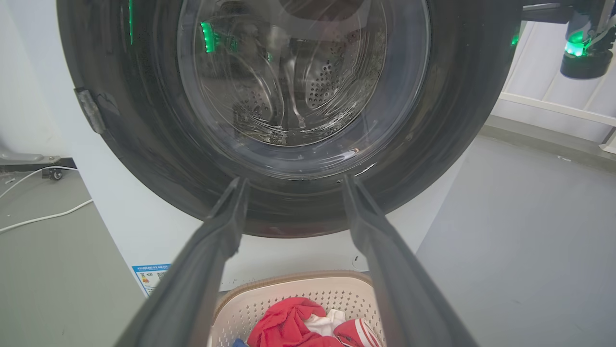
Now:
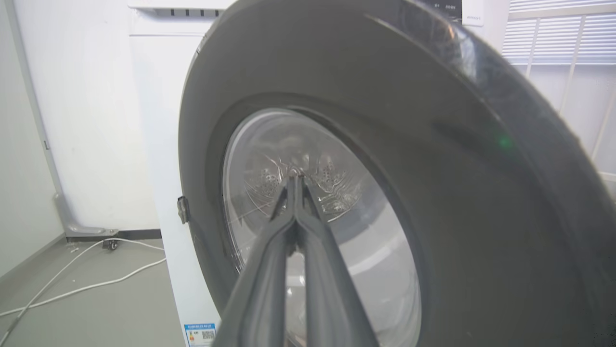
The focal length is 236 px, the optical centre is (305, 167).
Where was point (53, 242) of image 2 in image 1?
out of view
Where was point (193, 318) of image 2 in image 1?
[143, 260]
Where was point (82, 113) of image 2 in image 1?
out of view
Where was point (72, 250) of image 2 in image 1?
[7, 181]
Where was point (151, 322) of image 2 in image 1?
[103, 259]
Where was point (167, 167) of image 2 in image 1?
[50, 32]
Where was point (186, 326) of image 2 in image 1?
[135, 268]
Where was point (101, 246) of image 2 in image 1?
[40, 175]
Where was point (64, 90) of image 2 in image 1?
out of view
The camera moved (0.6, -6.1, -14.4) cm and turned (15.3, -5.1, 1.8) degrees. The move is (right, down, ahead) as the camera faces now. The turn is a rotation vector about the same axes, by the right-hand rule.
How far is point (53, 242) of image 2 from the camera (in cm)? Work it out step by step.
Match in image 1: out of view, so can't triangulate
Estimated depth ≈ 93.7 cm
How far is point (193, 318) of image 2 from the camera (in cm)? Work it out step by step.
Match in image 1: (143, 260)
Lens distortion: small
With the camera's turn undone = (143, 260) rotated by (-15.3, 5.1, -1.8) degrees = (154, 340)
Shift in x = 154 − 193 = -39 px
Pixels from centre = 154 − 305 = -151 px
Depth = (focal length × move right − pixels from centre × move ahead) ÷ shift = (236 × 0.6 − (-151) × (-14.4)) ÷ (-39) = (141.6 − 2174.4) ÷ (-39) = -2032.8 ÷ (-39) = 52.1 cm
